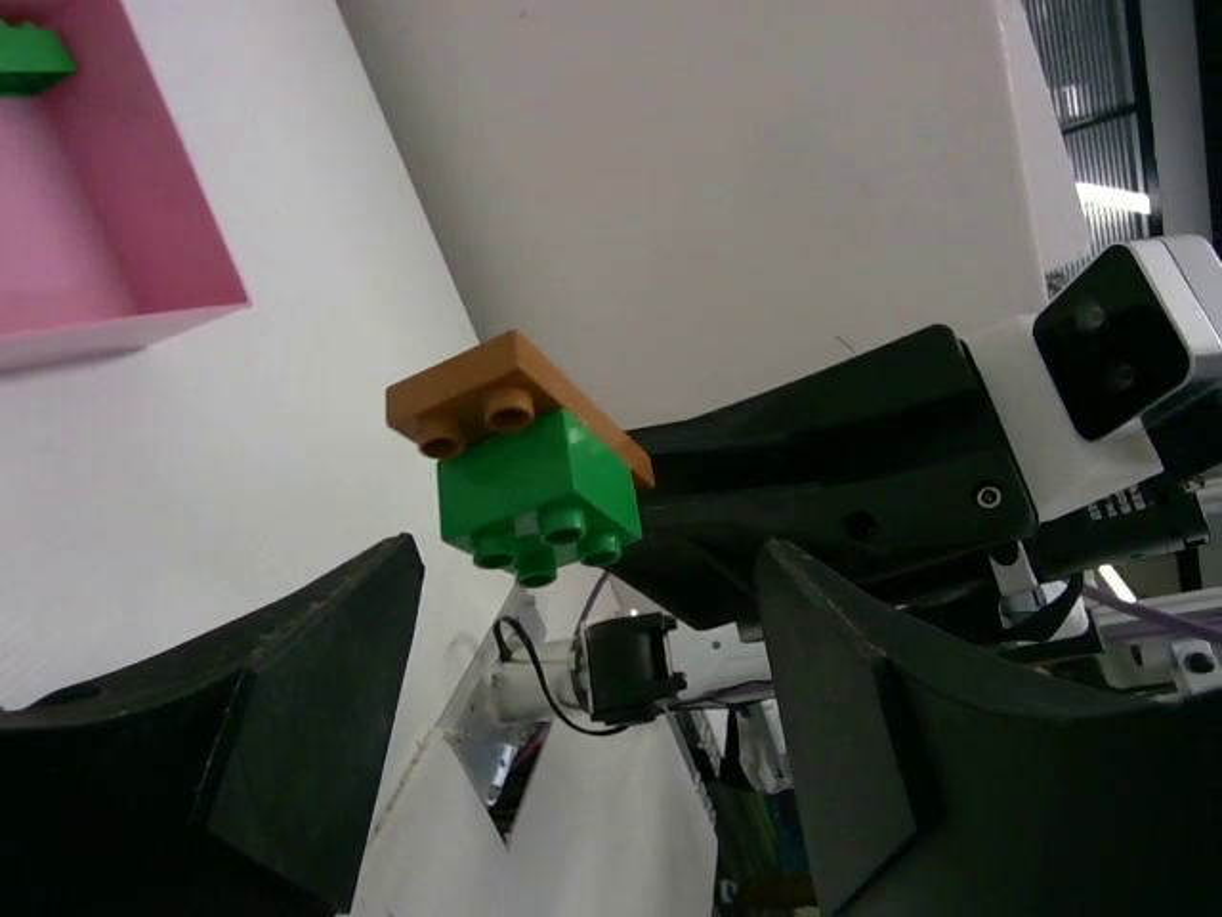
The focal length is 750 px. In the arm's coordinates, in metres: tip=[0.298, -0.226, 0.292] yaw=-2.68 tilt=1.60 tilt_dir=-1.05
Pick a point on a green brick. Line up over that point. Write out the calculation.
Green brick: pixel (541, 497)
Where the gripper would land: (567, 557)
Error right in the picture ≈ -0.014 m
Error up in the picture ≈ 0.005 m
Picture right, in the arm's axes = (cos(yaw), sin(yaw)) = (cos(-2.68), sin(-2.68)) = (-0.895, -0.445)
Picture up, in the arm's axes = (-sin(yaw), cos(yaw)) = (0.445, -0.895)
Move = error right · picture right + error up · picture up = -0.014 · (-0.895, -0.445) + 0.005 · (0.445, -0.895) = (0.015, 0.002) m
Goal = tip + move = (0.298, -0.226) + (0.015, 0.002) = (0.313, -0.224) m
Distance to move = √(0.015² + 0.002²) = 0.015 m
Already lined up (within 0.02 m)? 0.015 < 0.02, so yes
